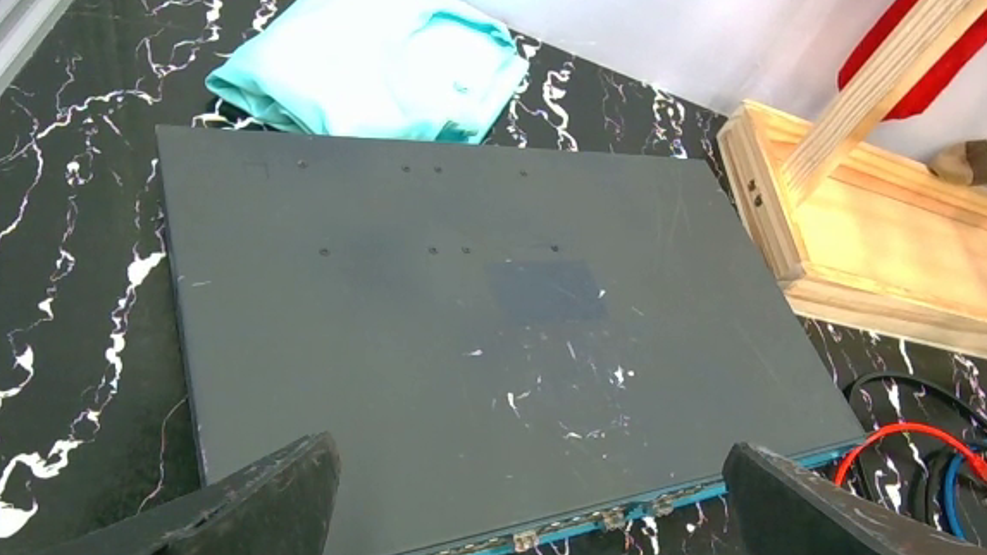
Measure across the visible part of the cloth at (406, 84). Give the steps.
Physical size ≈ 18.1 cm
Edges: (277, 20), (489, 126)
Apparent size = √((489 - 277)² + (126 - 20)²) = 237 px
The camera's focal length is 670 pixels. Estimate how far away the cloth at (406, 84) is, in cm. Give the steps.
Depth = focal length × physical size / apparent size = 670 × 18.1 / 237 = 51.2 cm
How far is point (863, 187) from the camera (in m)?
0.785
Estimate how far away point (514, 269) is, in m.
0.447
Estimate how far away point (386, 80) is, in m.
0.527
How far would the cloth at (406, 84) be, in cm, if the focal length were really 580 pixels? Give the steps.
Depth = focal length × physical size / apparent size = 580 × 18.1 / 237 = 44.3 cm
